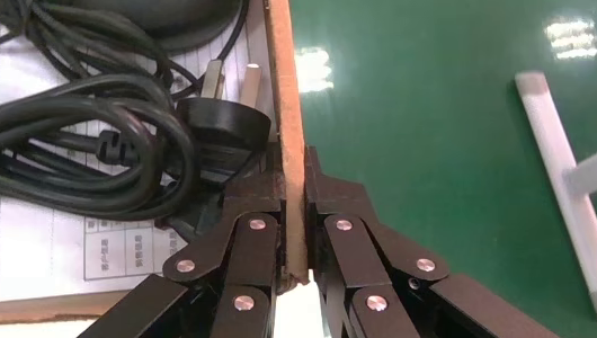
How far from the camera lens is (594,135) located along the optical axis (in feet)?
3.077

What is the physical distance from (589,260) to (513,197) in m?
0.157

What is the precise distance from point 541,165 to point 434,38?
0.308 metres

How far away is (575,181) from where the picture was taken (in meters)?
0.886

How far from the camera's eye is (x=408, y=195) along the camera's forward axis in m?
0.892

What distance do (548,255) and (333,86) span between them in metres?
0.479

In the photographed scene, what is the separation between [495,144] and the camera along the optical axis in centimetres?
92.5

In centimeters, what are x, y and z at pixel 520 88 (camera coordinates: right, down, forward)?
(41.6, -15.2, 94.7)

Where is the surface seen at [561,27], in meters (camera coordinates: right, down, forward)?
(0.515, -0.279, 0.991)

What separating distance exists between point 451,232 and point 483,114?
9.27 inches

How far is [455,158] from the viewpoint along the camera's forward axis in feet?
2.995

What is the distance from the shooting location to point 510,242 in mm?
879

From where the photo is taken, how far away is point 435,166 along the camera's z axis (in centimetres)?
90.6

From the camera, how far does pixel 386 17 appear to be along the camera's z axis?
98.0 centimetres

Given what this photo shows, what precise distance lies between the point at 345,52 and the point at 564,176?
1.493 feet

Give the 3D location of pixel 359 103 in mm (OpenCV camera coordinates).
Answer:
(113, -125, 934)

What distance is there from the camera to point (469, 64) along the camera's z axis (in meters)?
0.962
